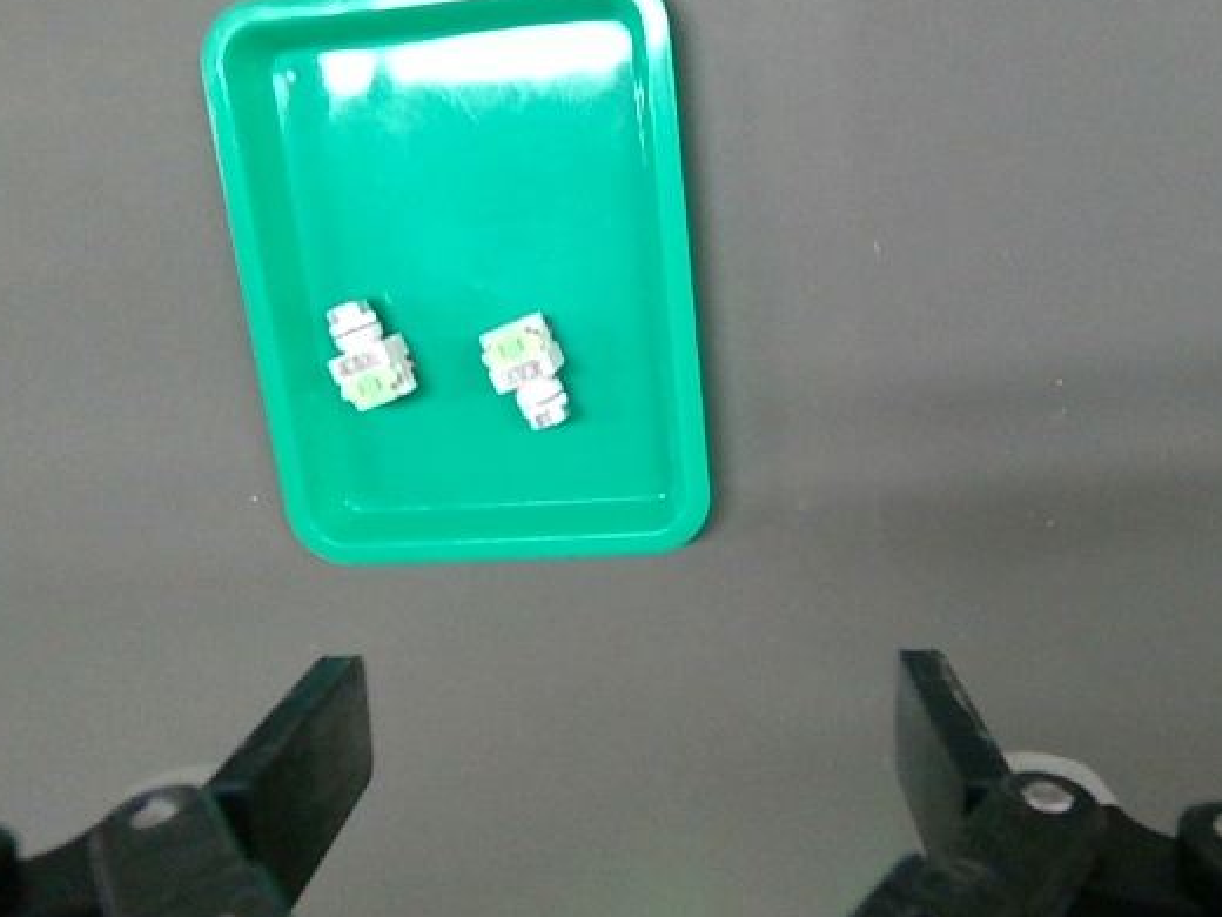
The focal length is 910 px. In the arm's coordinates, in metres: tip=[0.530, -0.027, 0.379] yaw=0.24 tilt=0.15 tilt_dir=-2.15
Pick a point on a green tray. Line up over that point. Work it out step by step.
Green tray: at (447, 149)
Going straight down, the gripper lands at: (747, 350)
Error right in the picture ≈ -0.172 m
Error up in the picture ≈ 0.120 m
Picture right, in the arm's axes = (cos(yaw), sin(yaw)) = (cos(0.24), sin(0.24)) = (0.971, 0.238)
Picture up, in the arm's axes = (-sin(yaw), cos(yaw)) = (-0.238, 0.971)
Move = error right × picture right + error up × picture up = -0.172 × (0.971, 0.238) + 0.120 × (-0.238, 0.971) = (-0.196, 0.076) m
Target = tip + move = (0.530, -0.027) + (-0.196, 0.076) = (0.334, 0.049) m
Distance to move = √((-0.196)² + 0.076²) = 0.210 m
Lined up before the move (within 0.02 m)? 0.210 ≥ 0.02, so no
